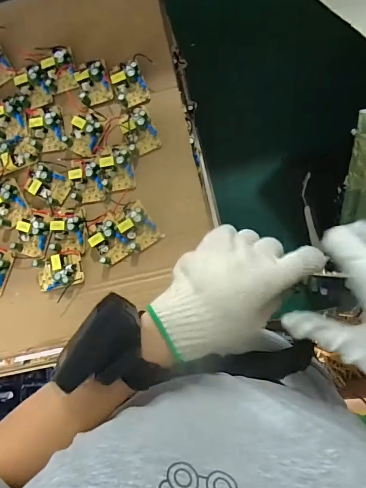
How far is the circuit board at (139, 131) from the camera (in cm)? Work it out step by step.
Edges: (129, 111), (149, 152)
Physical size ≈ 5.1 cm
Apparent size = sqrt((149 - 129)^2 + (152 - 111)^2) = 46 px
Focal length ≈ 350 px
Depth = focal length * physical size / apparent size = 350 * 5.1 / 46 = 38.8 cm
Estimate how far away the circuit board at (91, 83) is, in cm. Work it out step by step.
Edges: (87, 62), (99, 105)
Physical size ≈ 5.1 cm
Apparent size = sqrt((99 - 87)^2 + (105 - 62)^2) = 45 px
Depth = focal length * physical size / apparent size = 350 * 5.1 / 45 = 39.7 cm
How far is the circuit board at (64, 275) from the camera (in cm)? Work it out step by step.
Edges: (37, 276), (84, 276)
Physical size ≈ 5.1 cm
Apparent size = 84 - 37 = 47 px
Depth = focal length * physical size / apparent size = 350 * 5.1 / 47 = 38.0 cm
